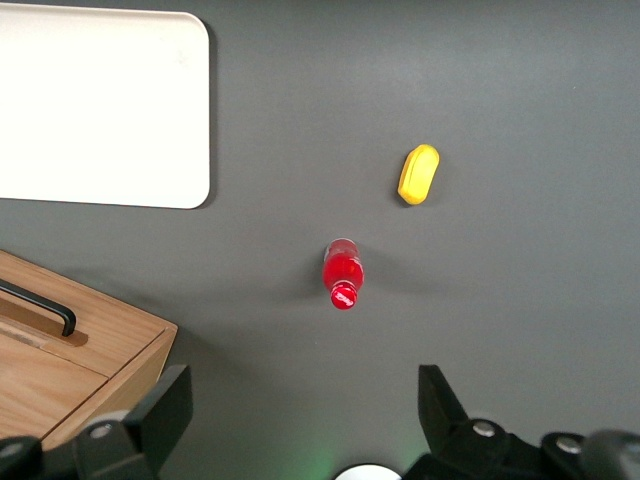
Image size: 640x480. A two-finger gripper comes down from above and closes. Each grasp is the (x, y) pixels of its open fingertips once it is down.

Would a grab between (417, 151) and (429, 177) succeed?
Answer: No

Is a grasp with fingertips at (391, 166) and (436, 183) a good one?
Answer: Yes

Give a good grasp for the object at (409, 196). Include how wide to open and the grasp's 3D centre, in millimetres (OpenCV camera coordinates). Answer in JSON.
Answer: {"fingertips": [[395, 167], [433, 180]], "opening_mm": 57, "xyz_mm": [126, -93, 542]}

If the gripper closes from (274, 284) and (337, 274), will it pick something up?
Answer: No

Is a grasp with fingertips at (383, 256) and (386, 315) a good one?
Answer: No

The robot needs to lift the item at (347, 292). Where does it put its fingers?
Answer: [[311, 285], [375, 278]]

